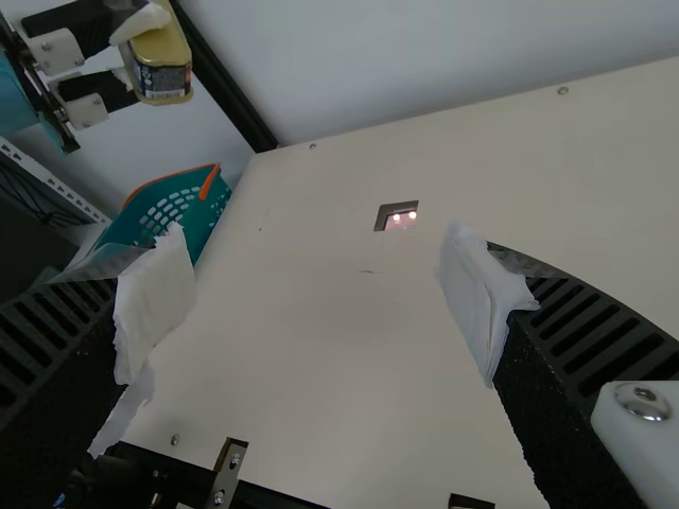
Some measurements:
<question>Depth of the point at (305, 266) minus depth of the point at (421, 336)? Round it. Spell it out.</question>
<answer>sixteen centimetres</answer>
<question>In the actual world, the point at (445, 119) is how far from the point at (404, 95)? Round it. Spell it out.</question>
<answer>eleven centimetres</answer>
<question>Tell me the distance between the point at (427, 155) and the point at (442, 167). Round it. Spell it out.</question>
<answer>four centimetres</answer>
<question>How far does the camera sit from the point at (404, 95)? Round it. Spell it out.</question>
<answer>seventy-four centimetres</answer>
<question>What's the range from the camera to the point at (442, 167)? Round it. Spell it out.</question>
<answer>sixty-two centimetres</answer>
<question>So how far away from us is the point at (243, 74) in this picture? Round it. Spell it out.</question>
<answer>eighty-one centimetres</answer>
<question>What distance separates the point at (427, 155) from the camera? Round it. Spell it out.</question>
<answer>sixty-five centimetres</answer>
